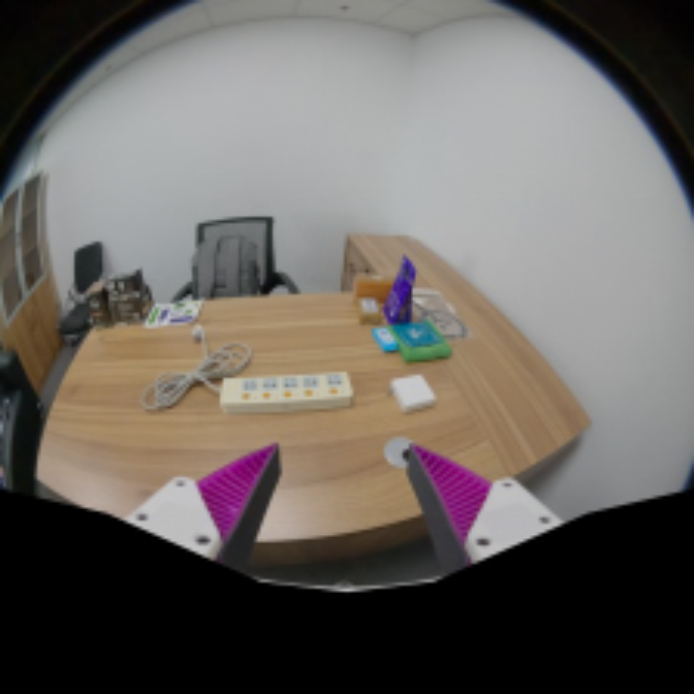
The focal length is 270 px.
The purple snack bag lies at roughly 30.1 in from the camera.
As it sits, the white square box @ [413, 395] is 0.9 in tall.
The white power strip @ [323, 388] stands 1.3 in high.
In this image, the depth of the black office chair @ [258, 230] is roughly 48.2 in.
